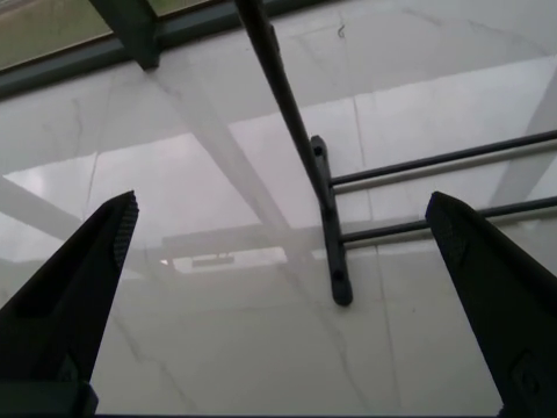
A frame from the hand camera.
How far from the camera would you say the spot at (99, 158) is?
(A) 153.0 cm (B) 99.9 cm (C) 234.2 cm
(B)
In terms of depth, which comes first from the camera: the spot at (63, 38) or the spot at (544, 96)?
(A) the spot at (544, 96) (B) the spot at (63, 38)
(A)
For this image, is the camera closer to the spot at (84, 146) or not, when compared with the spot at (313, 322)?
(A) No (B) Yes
(A)
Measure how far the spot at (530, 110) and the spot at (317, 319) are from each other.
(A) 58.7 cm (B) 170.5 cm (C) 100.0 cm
(A)
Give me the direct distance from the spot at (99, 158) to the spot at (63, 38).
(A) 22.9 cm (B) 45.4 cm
(B)
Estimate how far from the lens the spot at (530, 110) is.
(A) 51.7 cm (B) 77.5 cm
(B)
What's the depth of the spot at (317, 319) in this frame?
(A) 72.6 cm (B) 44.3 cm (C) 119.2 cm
(A)
